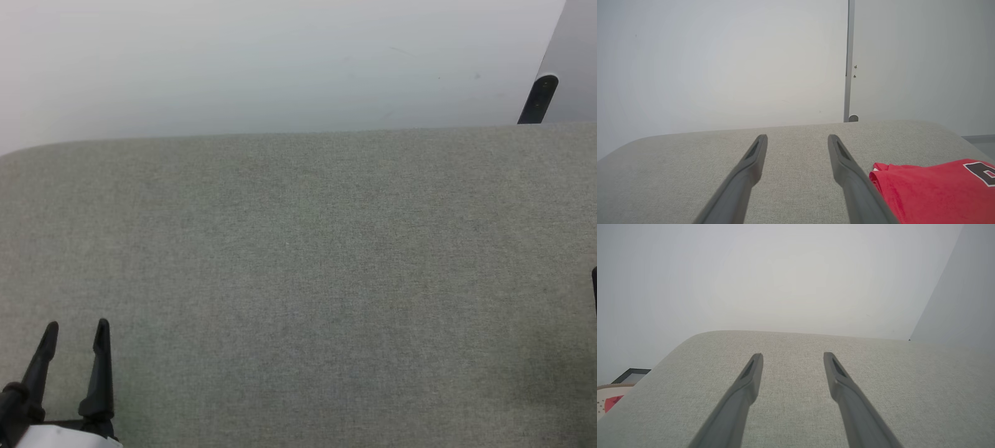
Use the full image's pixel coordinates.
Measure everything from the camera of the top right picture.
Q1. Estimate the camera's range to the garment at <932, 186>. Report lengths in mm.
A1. Somewhere near 215 millimeters.

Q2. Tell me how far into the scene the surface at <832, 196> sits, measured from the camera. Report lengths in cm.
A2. 25.5 centimeters or so.

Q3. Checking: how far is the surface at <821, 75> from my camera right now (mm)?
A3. 604 millimeters.

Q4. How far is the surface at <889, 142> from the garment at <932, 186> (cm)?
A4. 15.6 centimeters or so.

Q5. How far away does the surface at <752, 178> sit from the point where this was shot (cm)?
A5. Roughly 8.2 centimeters.

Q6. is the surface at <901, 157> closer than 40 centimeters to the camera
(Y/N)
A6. Y

